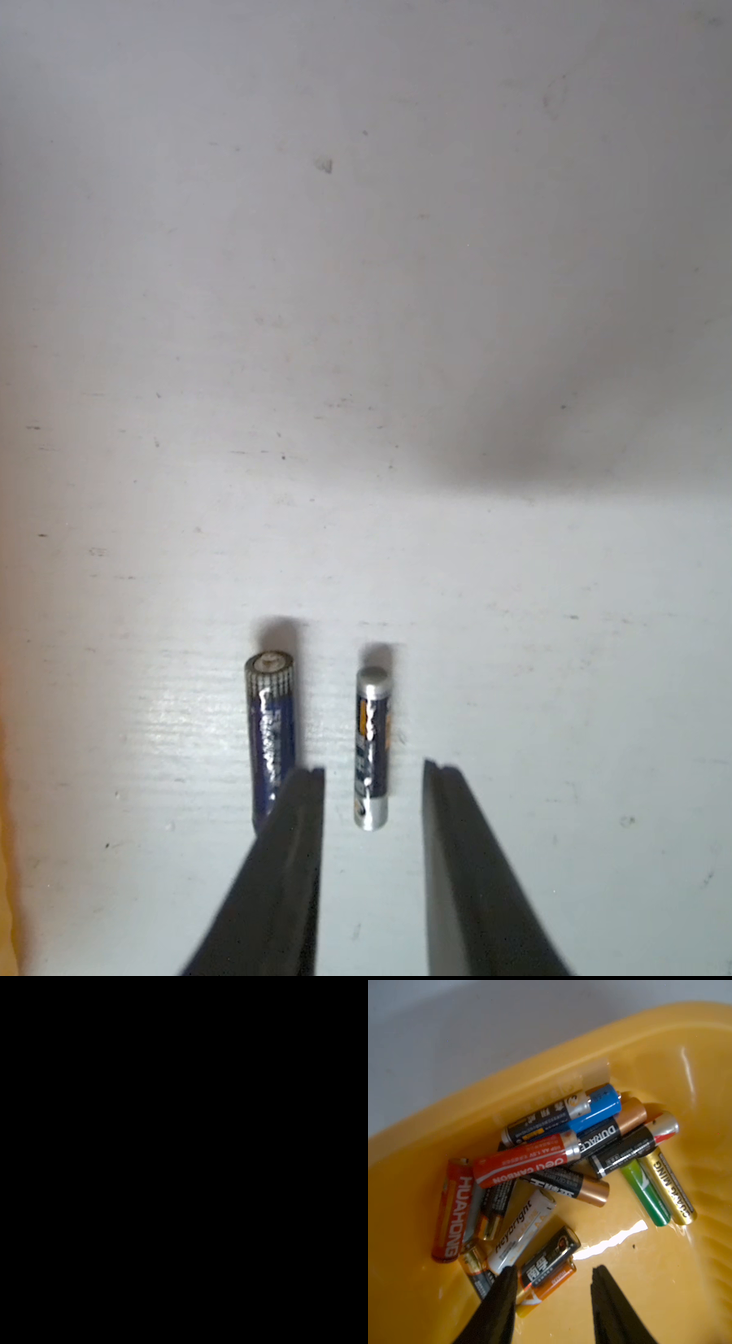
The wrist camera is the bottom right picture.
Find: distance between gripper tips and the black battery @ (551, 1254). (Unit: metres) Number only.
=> 0.016
